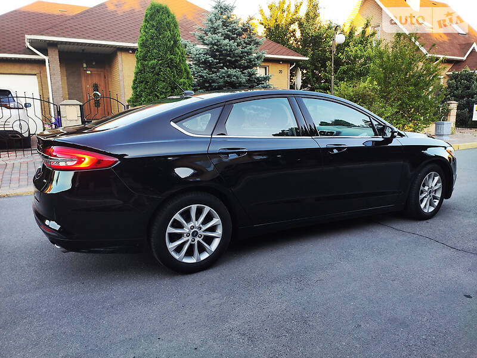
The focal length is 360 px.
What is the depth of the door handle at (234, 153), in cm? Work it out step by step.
Opposite edges: (217, 153), (247, 151)
Physical size ~ 23.3 cm
Size in pixels = sqrt((247 - 217)**2 + (153 - 151)**2) = 30 px
Depth = focal length * physical size / size in pixels = 360 * 23.3 / 30 = 279.6 cm
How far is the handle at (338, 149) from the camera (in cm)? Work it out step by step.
Opposite edges: (326, 148), (347, 147)
Physical size ~ 19.4 cm
Size in pixels = sqrt((347 - 326)**2 + (148 - 147)**2) = 21 px
Depth = focal length * physical size / size in pixels = 360 * 19.4 / 21 = 332.6 cm
